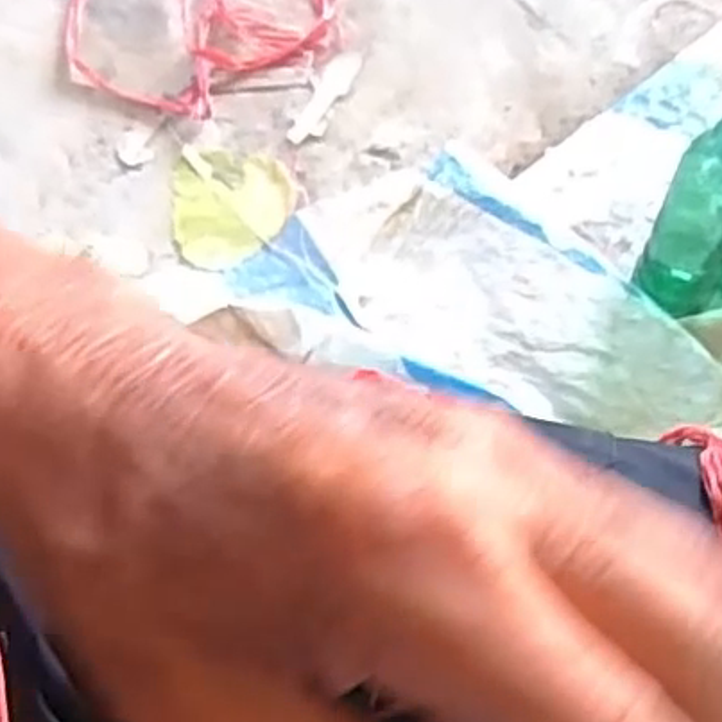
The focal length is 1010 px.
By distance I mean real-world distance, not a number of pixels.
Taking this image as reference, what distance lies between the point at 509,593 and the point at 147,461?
0.062 metres

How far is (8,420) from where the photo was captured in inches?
6.98

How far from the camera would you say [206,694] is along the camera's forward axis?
0.511ft

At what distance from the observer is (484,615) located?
0.454 feet

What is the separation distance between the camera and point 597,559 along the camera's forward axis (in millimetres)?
160

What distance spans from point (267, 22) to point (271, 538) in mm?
974

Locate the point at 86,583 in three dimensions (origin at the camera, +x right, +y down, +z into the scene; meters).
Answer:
(-0.044, 0.036, 0.160)

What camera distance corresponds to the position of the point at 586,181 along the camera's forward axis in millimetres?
959

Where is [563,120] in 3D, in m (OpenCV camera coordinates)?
(0.191, -0.216, 1.015)

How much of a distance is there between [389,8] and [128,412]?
977mm

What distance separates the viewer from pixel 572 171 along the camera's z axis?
0.965 meters

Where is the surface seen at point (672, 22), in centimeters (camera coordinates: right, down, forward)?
(30.8, -32.2, 108.2)

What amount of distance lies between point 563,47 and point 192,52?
35.8cm

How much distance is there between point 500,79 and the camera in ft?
3.353

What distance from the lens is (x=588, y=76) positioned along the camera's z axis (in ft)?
3.451

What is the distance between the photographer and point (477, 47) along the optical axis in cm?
104.6
